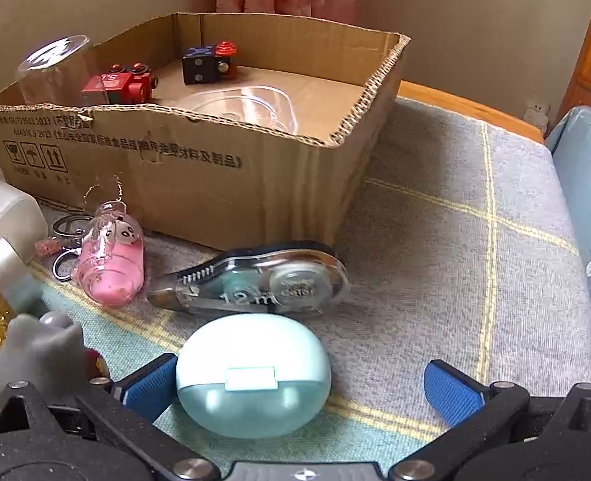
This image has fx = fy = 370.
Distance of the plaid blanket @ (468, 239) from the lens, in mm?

Around 213 mm.

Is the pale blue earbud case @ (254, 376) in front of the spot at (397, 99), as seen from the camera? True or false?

True.

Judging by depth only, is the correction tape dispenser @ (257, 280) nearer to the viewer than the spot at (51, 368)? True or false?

False.

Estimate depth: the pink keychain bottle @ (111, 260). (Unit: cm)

15.6 cm or so.

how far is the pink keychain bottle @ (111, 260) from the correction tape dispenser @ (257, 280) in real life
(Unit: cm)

They're about 6.9 cm apart.

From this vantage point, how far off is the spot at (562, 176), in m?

Maybe 0.841 m.

